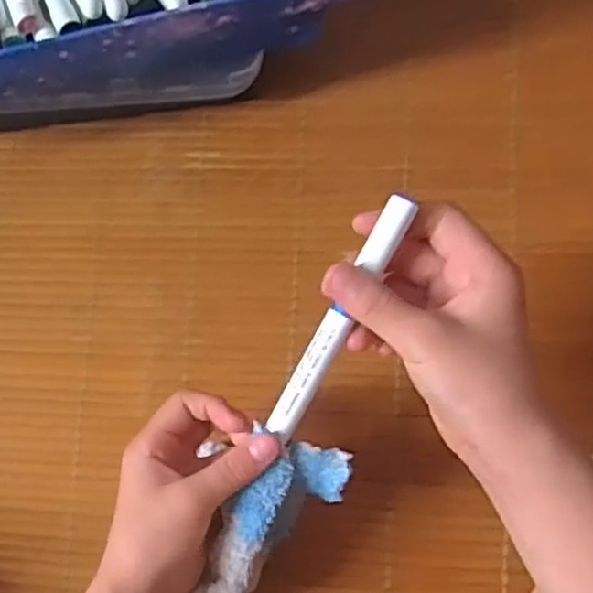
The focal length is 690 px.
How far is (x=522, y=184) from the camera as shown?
0.443 meters

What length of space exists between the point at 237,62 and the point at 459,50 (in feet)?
0.460

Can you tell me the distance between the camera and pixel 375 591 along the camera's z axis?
0.365 metres

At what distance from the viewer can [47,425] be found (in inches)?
14.73

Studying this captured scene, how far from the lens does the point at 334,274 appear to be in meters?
0.292

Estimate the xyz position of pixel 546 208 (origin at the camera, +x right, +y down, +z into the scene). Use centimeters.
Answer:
(13.2, -4.2, 44.1)

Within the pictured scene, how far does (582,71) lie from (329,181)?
0.508 feet

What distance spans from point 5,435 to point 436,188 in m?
0.287

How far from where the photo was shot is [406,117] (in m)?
0.455

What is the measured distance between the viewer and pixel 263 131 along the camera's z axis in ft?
1.479

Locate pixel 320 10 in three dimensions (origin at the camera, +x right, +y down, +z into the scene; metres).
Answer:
(0.005, -0.135, 0.388)

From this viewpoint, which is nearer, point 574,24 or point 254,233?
point 254,233

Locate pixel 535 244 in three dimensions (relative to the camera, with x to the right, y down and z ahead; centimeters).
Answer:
(12.6, -2.2, 43.6)

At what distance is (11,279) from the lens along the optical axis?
0.402 metres

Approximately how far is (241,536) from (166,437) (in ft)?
0.190

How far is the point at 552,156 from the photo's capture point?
0.451 metres

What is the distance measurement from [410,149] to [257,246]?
0.337ft

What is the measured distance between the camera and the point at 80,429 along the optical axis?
0.376 m

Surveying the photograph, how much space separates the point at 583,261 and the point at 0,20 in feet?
1.085
